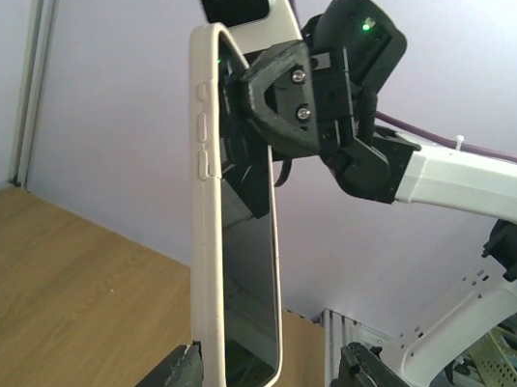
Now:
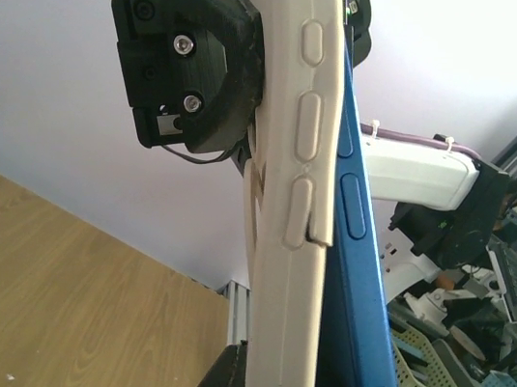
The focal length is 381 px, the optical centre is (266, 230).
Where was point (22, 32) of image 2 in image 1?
[128, 118]
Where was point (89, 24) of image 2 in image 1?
[176, 101]
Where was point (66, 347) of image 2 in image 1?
hidden
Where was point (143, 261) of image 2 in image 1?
hidden
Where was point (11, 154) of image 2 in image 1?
[128, 217]
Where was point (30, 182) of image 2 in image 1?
[144, 238]
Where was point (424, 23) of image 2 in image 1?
[490, 30]
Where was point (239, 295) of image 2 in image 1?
[334, 322]
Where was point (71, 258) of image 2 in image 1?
[180, 301]
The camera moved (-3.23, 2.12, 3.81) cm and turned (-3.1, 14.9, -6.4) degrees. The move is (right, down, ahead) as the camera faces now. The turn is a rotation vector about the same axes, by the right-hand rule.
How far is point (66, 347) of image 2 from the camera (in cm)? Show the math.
Match in image 1: hidden, so can't triangulate
Depth ≈ 45.4 cm
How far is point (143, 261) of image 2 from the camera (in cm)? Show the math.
Match in image 1: hidden, so can't triangulate
Depth ≈ 68.8 cm
